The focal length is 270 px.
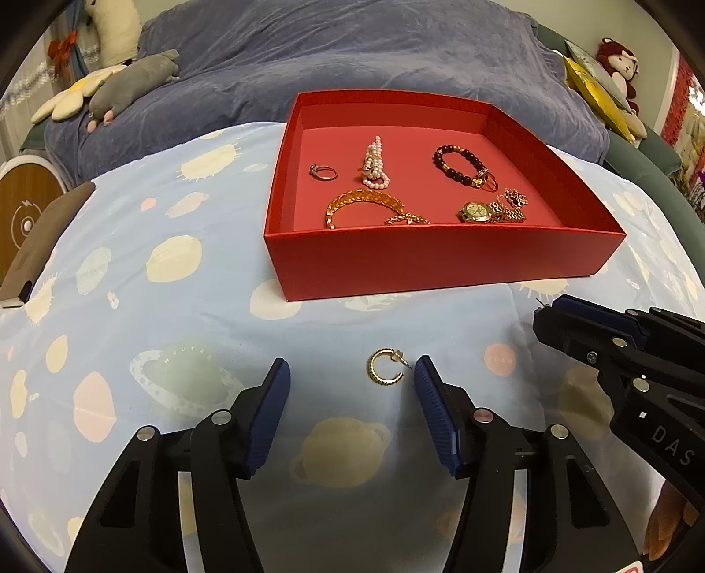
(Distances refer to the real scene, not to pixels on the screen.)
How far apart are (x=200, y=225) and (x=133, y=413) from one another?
5.51 inches

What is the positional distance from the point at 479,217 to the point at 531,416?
5.39 inches

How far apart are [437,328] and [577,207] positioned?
179 mm

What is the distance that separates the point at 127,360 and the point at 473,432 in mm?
176

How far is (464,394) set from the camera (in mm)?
88

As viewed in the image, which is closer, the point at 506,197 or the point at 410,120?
the point at 506,197

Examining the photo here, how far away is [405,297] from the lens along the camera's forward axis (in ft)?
0.484

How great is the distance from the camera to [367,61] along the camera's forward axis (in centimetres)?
58.2

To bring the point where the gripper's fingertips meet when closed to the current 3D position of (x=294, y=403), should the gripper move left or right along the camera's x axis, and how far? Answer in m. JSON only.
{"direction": "left", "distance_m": 0.027}

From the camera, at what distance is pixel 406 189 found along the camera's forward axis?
205 mm

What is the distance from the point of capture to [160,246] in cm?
16.7

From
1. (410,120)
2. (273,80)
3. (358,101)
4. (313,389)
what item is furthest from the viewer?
(273,80)

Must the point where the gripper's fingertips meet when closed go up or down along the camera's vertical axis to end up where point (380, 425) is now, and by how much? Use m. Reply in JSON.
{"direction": "down", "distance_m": 0.022}

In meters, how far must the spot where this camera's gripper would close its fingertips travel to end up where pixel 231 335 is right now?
0.065

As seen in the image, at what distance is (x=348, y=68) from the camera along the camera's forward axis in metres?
0.557

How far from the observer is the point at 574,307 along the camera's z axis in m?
0.106

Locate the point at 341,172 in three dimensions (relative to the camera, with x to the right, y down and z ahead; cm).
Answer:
(-1.1, -10.6, 21.6)

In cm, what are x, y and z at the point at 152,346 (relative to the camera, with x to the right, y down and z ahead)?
(-11.6, 2.9, 12.4)

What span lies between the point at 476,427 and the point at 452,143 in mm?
296

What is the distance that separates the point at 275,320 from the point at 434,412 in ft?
0.296

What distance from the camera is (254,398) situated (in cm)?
8.5

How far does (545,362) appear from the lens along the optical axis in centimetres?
12.5

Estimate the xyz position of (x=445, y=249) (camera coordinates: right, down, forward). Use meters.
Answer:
(0.043, -0.022, 0.122)

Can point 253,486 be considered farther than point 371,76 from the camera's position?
No

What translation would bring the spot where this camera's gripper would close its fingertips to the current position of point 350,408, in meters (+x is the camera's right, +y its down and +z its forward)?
(-0.001, 0.015, -0.016)

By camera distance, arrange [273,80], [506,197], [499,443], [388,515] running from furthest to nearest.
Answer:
[273,80] > [506,197] > [388,515] > [499,443]

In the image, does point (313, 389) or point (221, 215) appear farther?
point (221, 215)
